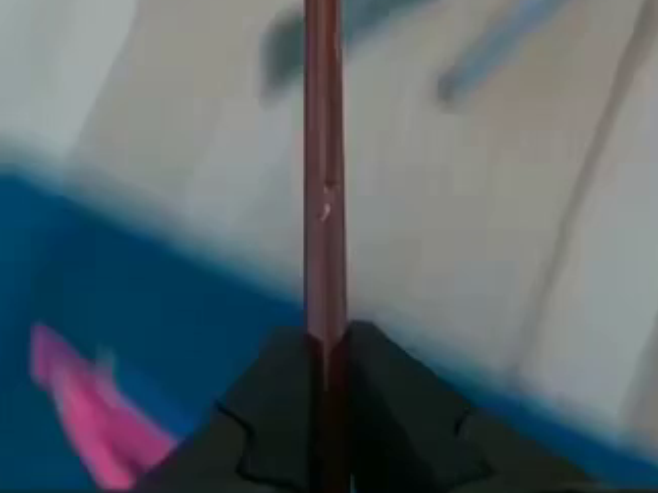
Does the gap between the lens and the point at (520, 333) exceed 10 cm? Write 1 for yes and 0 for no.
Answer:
1
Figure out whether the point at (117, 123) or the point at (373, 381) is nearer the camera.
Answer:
Pretty sure it's the point at (373, 381).
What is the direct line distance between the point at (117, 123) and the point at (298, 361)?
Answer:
Close to 19.4 cm.
